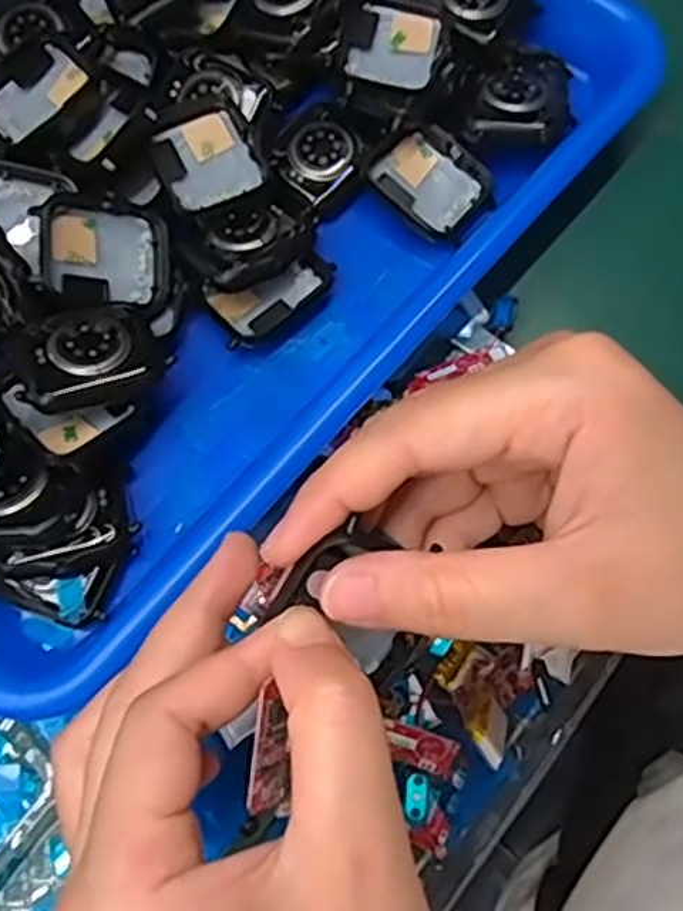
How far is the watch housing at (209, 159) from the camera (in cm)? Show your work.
Endpoints: (187, 107), (234, 203)
Real size ≈ 3.7 cm
Size in the image = √((234 - 187)² + (203 - 107)²) = 107 px
Focal length ≈ 850 px
Depth = focal length × real size / size in the image = 850 × 3.7 / 107 = 29.4 cm
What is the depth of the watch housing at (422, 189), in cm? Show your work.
Endpoints: (395, 143), (473, 215)
Real size ≈ 3.9 cm
Size in the image = √((473 - 395)² + (215 - 143)²) = 106 px
Depth = focal length × real size / size in the image = 850 × 3.9 / 106 = 31.3 cm
